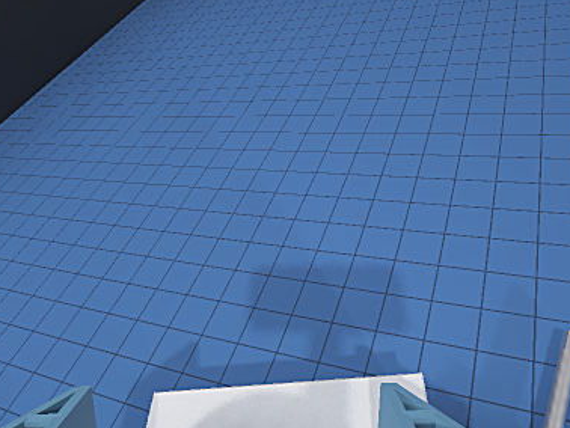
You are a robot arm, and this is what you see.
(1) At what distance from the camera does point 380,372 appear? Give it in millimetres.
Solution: It's about 217 millimetres away.
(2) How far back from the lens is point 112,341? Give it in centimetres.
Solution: The depth is 26.8 centimetres.
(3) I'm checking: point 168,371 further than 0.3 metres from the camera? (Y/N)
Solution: N.
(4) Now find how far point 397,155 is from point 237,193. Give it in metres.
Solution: approx 0.114 metres
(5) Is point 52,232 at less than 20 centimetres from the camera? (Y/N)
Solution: N.
